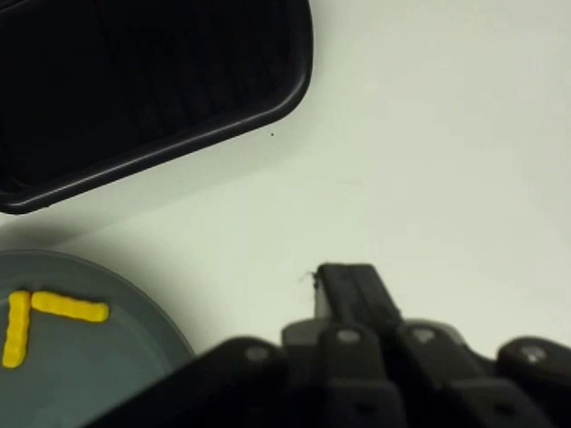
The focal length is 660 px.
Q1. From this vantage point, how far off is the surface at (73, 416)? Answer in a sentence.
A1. The camera's distance to the surface at (73, 416) comes out to 44.7 cm.

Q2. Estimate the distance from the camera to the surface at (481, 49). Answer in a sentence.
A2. The z-distance from the camera to the surface at (481, 49) is 41.8 cm.

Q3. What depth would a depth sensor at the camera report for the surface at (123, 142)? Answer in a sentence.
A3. Seen from the camera, the surface at (123, 142) lies at a depth of 43.6 cm.

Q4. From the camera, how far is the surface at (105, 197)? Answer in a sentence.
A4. The picture puts the surface at (105, 197) at a depth of 44.2 cm.

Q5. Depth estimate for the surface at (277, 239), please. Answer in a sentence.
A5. The distance from the camera to the surface at (277, 239) is 43.7 cm.

